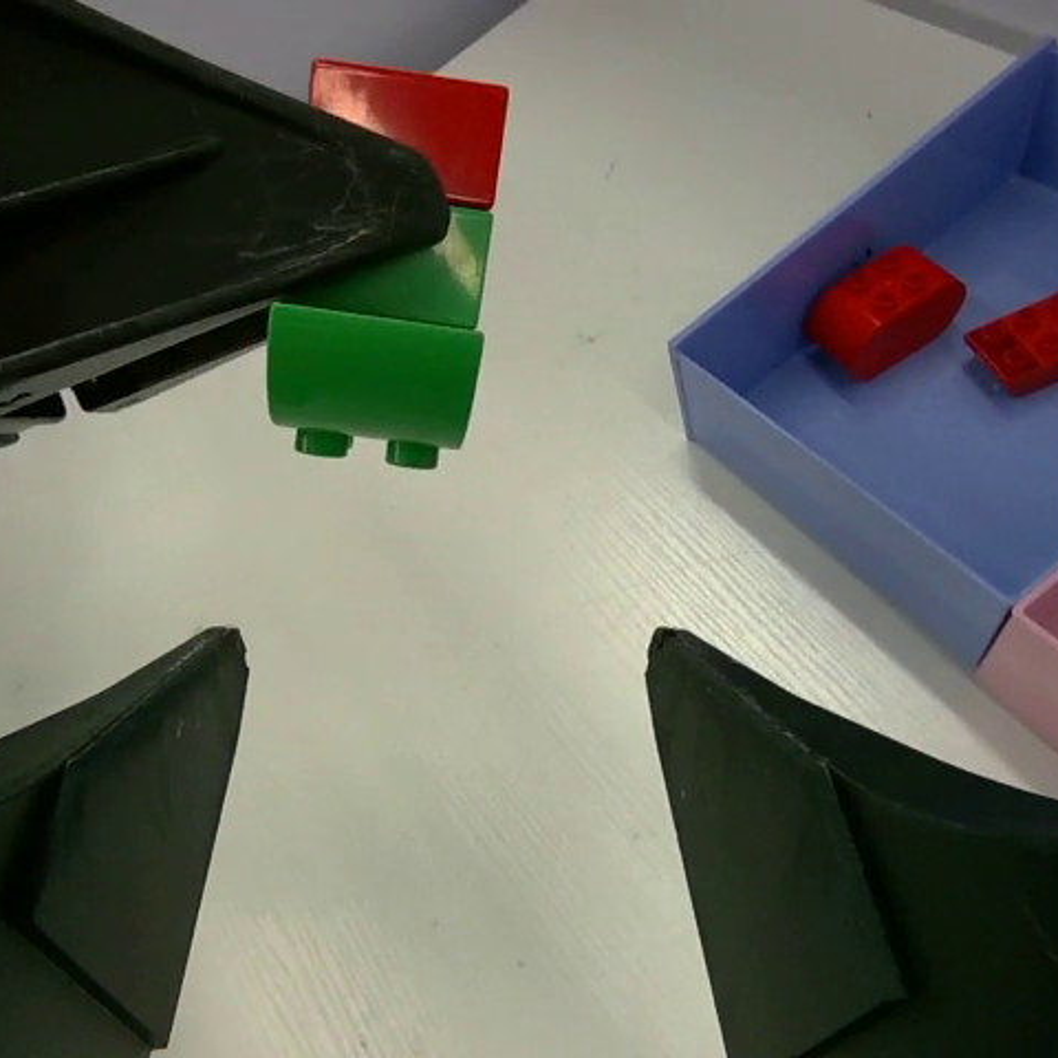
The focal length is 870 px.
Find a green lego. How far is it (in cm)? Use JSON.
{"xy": [349, 375], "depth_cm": 13.4}
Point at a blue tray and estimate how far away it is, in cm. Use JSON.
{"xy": [951, 486], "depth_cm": 37.5}
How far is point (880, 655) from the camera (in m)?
0.355
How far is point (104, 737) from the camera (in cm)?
9.5
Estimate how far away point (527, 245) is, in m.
0.528
